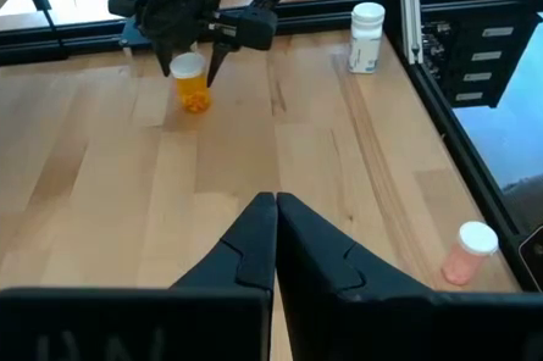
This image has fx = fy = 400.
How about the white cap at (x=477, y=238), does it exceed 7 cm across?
no

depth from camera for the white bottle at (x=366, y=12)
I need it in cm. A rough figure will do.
around 50 cm

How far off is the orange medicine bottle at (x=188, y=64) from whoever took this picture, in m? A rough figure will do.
around 0.48 m

